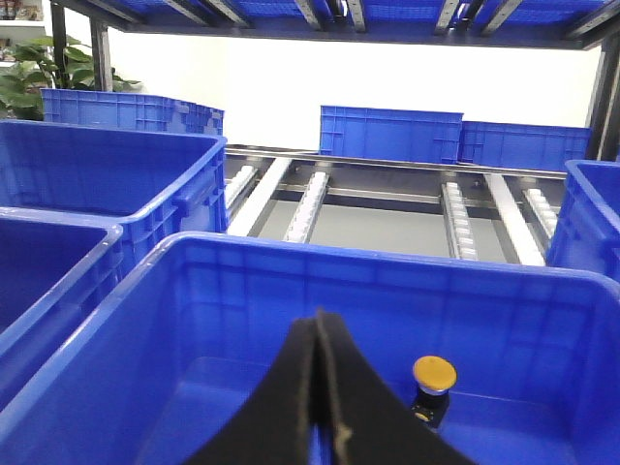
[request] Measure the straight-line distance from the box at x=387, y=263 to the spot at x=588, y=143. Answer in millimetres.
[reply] 1387
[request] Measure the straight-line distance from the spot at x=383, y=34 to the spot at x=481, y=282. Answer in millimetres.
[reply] 1517
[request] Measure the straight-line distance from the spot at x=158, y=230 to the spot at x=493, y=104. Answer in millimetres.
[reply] 1579
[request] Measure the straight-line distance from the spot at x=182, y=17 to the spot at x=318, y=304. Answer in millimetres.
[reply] 1776
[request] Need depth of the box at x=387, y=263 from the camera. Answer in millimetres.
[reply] 446
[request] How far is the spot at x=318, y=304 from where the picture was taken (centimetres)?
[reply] 48.2
